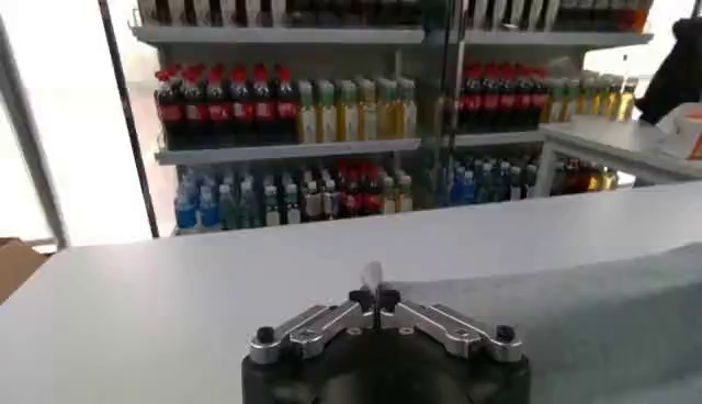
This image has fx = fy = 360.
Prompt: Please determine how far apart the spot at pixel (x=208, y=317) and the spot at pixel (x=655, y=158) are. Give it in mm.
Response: About 1061 millimeters.

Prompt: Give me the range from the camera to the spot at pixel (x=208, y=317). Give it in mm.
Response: 333 millimeters or so.

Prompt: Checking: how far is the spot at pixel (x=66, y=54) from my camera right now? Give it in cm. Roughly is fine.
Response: I'd say 151 centimeters.

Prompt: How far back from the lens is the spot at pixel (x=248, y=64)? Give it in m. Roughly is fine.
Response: The spot at pixel (x=248, y=64) sits about 1.40 meters away.

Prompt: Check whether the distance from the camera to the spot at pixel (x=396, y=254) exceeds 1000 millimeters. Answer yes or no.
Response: no

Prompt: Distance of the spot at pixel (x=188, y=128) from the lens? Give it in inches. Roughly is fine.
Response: It's about 45 inches away.

